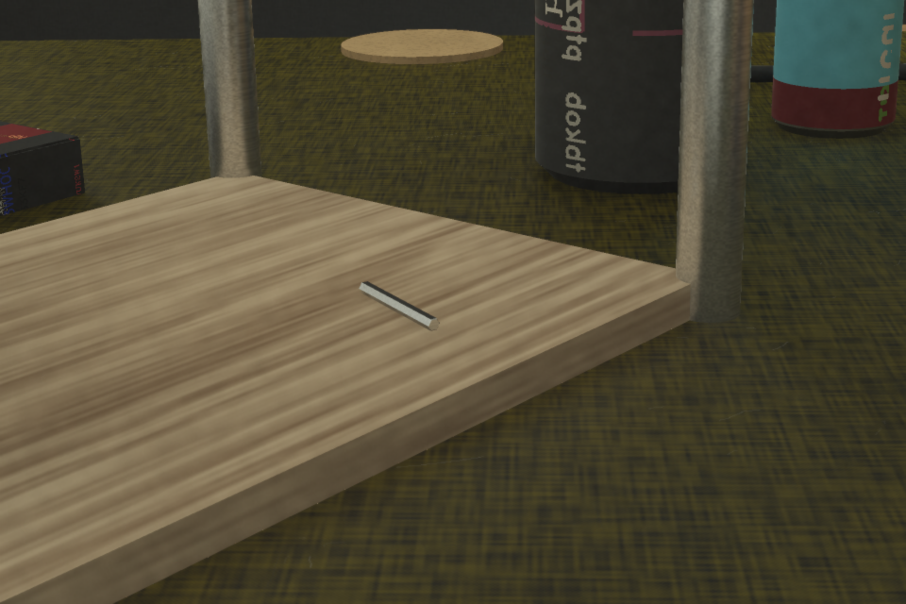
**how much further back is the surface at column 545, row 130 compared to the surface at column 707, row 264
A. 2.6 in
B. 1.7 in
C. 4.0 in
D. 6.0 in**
D

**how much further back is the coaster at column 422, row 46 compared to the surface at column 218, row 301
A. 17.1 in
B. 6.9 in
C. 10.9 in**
A

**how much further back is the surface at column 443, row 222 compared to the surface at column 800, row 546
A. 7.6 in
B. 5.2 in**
A

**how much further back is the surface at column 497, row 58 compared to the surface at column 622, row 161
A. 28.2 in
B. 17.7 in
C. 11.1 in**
C

